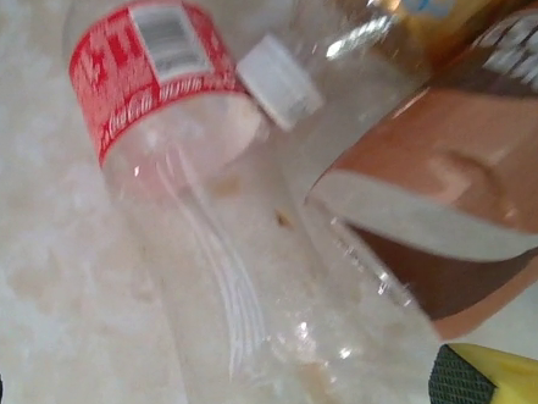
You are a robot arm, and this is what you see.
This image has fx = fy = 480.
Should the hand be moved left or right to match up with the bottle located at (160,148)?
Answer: Left
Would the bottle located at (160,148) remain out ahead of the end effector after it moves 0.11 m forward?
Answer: No
